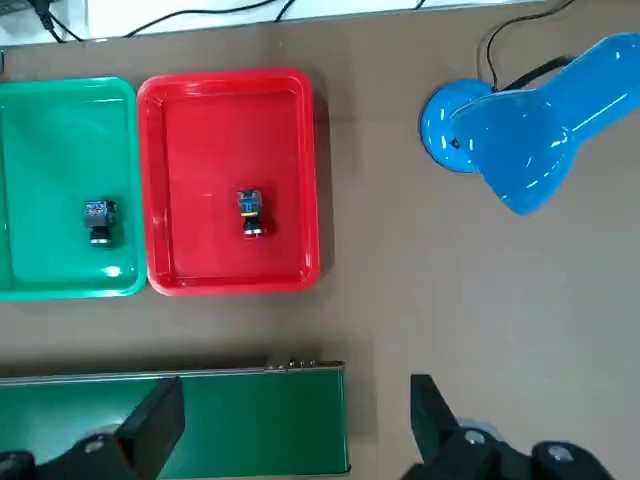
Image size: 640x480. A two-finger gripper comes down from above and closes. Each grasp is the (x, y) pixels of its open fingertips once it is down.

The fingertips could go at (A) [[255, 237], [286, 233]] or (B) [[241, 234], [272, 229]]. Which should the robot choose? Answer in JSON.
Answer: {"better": "B", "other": "finger_hits_object"}

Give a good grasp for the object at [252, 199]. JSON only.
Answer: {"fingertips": [[237, 215], [269, 212]]}

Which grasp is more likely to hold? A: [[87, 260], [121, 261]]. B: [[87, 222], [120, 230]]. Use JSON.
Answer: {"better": "B", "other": "misses"}

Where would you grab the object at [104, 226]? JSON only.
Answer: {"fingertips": [[82, 226], [127, 220]]}

